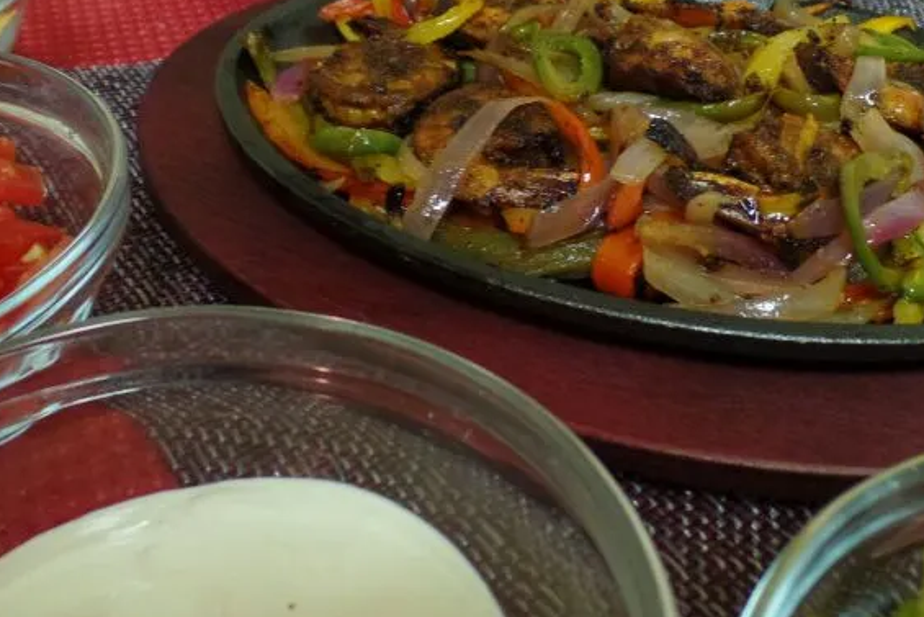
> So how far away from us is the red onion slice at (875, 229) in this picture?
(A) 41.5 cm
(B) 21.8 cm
(A) 41.5 cm
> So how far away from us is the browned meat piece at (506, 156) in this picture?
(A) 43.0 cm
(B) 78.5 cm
(A) 43.0 cm
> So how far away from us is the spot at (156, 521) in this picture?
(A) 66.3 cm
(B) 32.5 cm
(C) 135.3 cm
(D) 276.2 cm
(B) 32.5 cm
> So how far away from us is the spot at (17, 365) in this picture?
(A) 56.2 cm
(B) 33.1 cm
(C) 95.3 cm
(B) 33.1 cm
